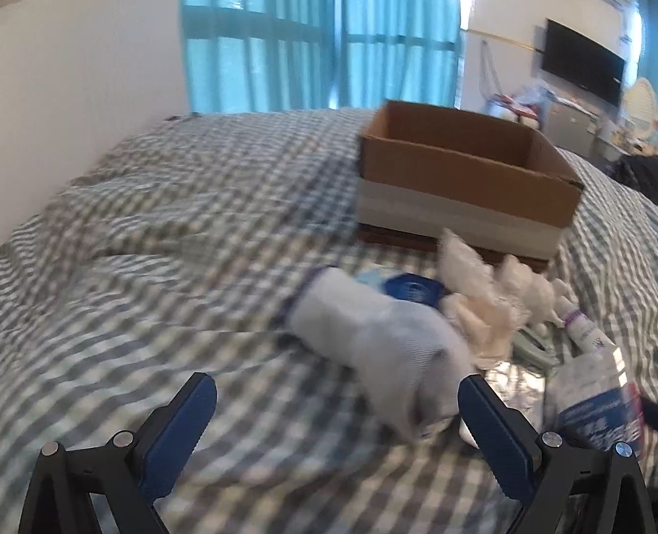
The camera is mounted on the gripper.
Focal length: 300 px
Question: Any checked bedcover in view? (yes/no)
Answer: Yes

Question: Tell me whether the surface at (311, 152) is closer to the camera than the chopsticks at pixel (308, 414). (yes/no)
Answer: Not in view

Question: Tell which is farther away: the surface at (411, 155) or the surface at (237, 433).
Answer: The surface at (411, 155)

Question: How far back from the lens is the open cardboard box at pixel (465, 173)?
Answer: Roughly 22.2cm

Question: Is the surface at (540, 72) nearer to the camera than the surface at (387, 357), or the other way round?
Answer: The surface at (387, 357)

